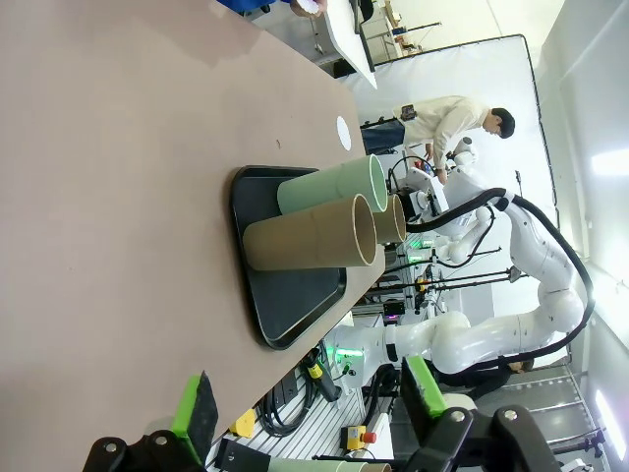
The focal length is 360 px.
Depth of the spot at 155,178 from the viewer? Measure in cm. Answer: 34
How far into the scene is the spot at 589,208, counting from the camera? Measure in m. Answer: 2.71
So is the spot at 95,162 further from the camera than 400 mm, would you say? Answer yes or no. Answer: no
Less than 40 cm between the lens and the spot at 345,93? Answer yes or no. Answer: no
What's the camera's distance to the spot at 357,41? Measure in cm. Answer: 123
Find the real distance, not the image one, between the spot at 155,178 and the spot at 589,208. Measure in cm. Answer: 376
